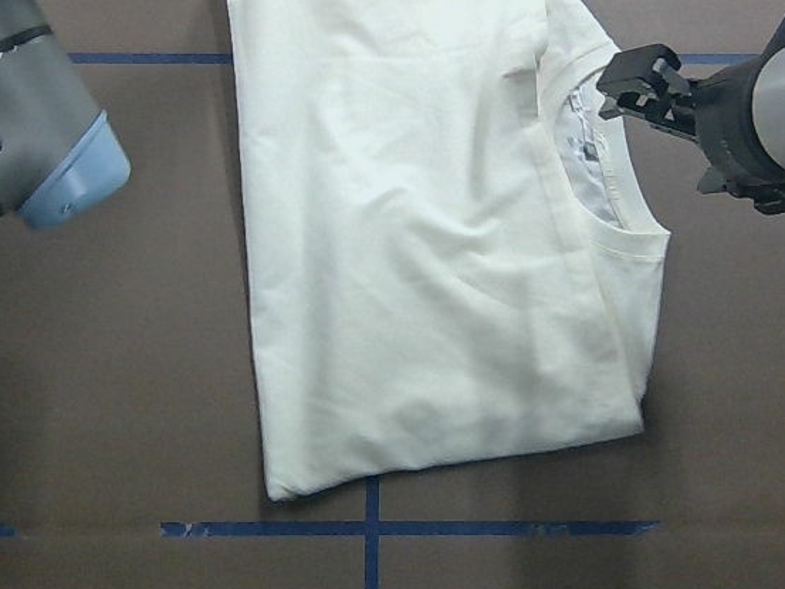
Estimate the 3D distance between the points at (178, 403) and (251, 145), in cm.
21.7
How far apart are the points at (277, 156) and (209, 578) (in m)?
0.333
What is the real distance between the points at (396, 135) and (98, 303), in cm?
28.6
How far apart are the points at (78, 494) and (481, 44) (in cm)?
50.4
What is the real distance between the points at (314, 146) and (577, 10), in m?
0.275
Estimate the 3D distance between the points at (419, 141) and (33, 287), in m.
0.345
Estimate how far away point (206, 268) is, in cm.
82.7
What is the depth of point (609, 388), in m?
0.794
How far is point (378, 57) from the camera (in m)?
0.895
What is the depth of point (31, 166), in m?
0.587
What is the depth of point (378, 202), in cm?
82.6
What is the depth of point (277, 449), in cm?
76.2
